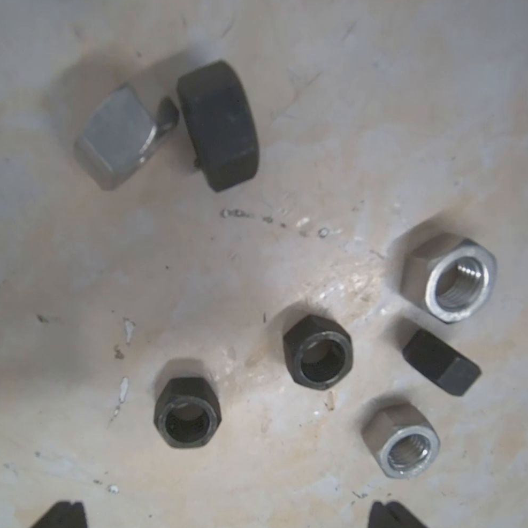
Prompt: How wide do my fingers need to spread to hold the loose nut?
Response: 12 mm.

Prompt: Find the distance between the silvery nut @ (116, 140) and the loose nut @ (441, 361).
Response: 112 mm.

